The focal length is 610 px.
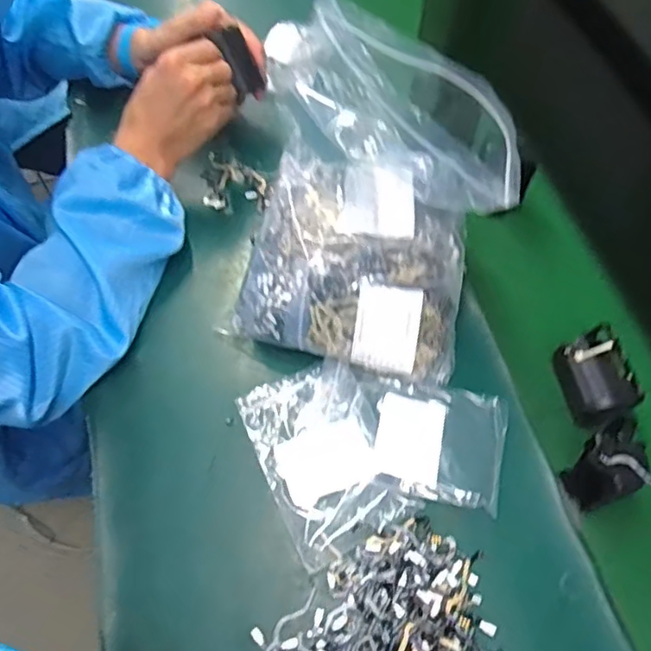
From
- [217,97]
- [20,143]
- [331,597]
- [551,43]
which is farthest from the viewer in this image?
[20,143]

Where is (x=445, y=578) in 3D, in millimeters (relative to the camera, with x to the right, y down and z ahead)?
(82, 175, 420)

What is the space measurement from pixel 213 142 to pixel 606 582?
21.09 inches

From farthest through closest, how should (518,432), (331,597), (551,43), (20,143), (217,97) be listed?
1. (20,143)
2. (551,43)
3. (217,97)
4. (518,432)
5. (331,597)

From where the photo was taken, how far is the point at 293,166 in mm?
491

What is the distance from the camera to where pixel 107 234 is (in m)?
0.512

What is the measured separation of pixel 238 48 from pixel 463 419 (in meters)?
0.423

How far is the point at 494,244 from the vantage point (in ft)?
1.960

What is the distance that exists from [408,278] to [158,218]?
0.228 m

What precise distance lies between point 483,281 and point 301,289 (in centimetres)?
19.4

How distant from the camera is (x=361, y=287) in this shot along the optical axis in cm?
46.1

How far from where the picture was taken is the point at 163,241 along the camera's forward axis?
54.0 cm

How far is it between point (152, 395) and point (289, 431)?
0.120m

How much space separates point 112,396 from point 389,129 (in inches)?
12.09

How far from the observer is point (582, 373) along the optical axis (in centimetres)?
48.4

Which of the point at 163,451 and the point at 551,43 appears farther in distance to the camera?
the point at 551,43

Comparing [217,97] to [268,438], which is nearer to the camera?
[268,438]

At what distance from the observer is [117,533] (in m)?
0.453

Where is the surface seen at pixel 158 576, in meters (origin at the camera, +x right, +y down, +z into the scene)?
(-0.120, 0.180, 0.436)

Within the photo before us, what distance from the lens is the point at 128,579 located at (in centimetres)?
43.4

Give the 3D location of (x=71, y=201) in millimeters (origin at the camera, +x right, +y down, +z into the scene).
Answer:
(-210, -102, 503)

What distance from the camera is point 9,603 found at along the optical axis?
3.820ft

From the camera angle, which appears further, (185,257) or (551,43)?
(551,43)
